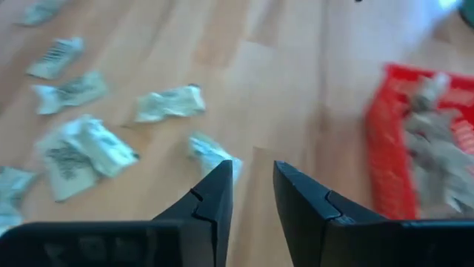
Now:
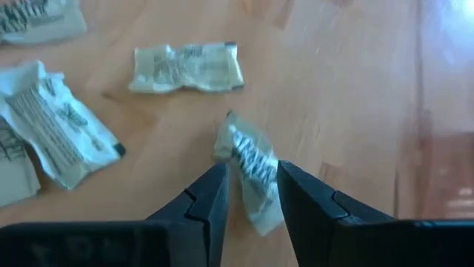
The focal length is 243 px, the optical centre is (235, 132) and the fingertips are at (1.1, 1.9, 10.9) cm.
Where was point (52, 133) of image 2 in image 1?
[99, 151]
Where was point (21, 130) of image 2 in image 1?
[85, 152]
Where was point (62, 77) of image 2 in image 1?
[100, 120]
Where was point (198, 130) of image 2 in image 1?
[178, 140]
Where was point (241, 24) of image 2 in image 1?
[199, 70]
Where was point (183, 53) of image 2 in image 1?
[166, 96]
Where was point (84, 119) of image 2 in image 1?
[115, 142]
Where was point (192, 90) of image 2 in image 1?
[171, 116]
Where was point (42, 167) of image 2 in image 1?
[98, 168]
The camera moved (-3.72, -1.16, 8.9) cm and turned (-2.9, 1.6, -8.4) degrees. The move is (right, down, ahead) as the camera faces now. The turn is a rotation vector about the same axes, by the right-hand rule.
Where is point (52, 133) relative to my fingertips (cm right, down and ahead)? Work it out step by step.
Same point in image 1: (99, 151)
Lens distortion: small
Corrected for the turn = (99, 151) rotated by (2.9, -1.6, 8.4) degrees = (90, 118)
Disparity in x = 90 - 52 = 38 px
Pixels from centre = 90 - 235 = -145 px
Depth = (focal length * move right - pixels from centre * move ahead) / disparity = (243 * (-3.72) - (-145) * 8.9) / 38 = (-903.96 - (-1290.5)) / 38 = 386.54 / 38 = 10.2 cm
Right of the camera = (x - centre x) * depth / focal length = (52 - 235) * 10.2 / 243 = -7.7 cm
Down from the camera = (y - centre y) * depth / focal length = (133 - 132) * 10.2 / 243 = 0.0 cm
From the fingertips = (right, down, depth) - fingertips = (-7.7, 0.0, 10.2) - (1.1, 1.9, 10.9) = (-8.8, -1.9, -0.7) cm
Is that point where the fingertips would close? no
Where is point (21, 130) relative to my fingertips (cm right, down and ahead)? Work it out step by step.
Same point in image 1: (85, 152)
Lens distortion: small
Corrected for the turn = (85, 152) rotated by (2.9, -1.6, 8.4) degrees = (75, 117)
Disparity in x = 75 - 21 = 54 px
Pixels from centre = 75 - 235 = -160 px
Depth = (focal length * move right - pixels from centre * move ahead) / disparity = (243 * (-3.72) - (-160) * 8.9) / 54 = (-903.96 - (-1424)) / 54 = 520.04 / 54 = 9.6 cm
Right of the camera: about -8.6 cm
Down from the camera: about -0.1 cm
From the fingertips = (right, down, depth) - fingertips = (-8.6, -0.1, 9.6) - (1.1, 1.9, 10.9) = (-9.7, -2.0, -1.3) cm
Is that point where the fingertips would close? no
